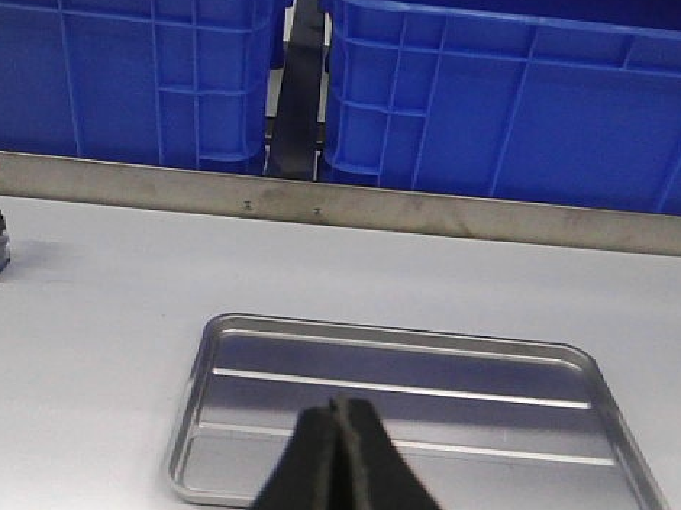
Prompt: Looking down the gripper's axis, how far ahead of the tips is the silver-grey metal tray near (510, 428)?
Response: about 235 mm

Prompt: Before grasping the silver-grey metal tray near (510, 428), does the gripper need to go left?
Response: no

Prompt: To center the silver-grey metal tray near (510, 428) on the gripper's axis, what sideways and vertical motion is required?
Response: 96 mm right, 149 mm down

